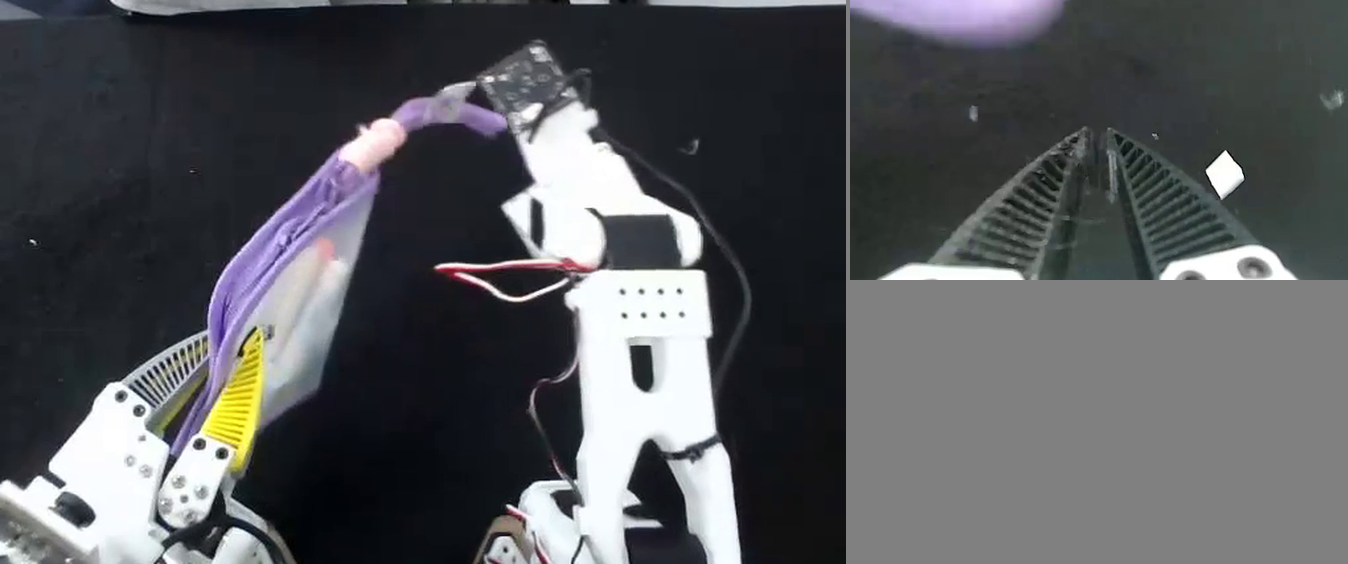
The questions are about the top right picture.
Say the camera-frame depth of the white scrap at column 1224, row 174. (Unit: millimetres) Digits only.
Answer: 285
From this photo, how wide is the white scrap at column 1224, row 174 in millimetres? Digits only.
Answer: 25
